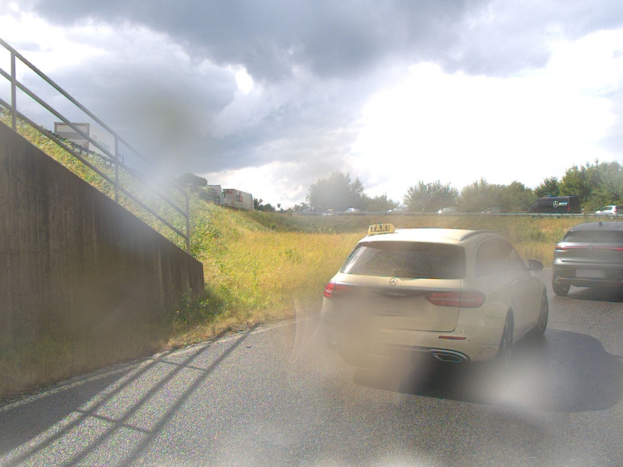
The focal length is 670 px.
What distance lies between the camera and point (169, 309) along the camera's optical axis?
11613 millimetres

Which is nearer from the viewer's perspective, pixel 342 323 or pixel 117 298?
pixel 342 323

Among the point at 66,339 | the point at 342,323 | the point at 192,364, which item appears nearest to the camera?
the point at 342,323

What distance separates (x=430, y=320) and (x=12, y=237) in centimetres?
576

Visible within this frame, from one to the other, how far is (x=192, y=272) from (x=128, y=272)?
1667mm

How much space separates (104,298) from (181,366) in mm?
3811

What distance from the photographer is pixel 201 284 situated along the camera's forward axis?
12.7 m

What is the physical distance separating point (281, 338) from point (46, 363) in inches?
121

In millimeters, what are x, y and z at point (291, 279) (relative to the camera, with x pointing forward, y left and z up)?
(18011, 540, -1182)

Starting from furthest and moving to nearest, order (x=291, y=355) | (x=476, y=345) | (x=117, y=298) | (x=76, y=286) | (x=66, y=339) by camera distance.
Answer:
(x=117, y=298), (x=76, y=286), (x=66, y=339), (x=291, y=355), (x=476, y=345)

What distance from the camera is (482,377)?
5.98m

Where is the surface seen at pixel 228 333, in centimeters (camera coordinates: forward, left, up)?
(934, 117, -134)

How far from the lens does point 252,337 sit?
900cm

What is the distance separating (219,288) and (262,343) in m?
5.25

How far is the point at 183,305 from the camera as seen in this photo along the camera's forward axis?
1104cm

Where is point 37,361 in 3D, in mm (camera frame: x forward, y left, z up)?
(7344, 3052, -1357)

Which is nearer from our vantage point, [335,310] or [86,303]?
[335,310]

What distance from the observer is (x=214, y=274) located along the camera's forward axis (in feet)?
44.9

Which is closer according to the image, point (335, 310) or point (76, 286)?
point (335, 310)

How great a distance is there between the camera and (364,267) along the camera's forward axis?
661 cm

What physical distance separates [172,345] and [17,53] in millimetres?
4578

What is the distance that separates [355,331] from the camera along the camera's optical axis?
21.3 feet

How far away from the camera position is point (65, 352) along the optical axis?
7634 mm
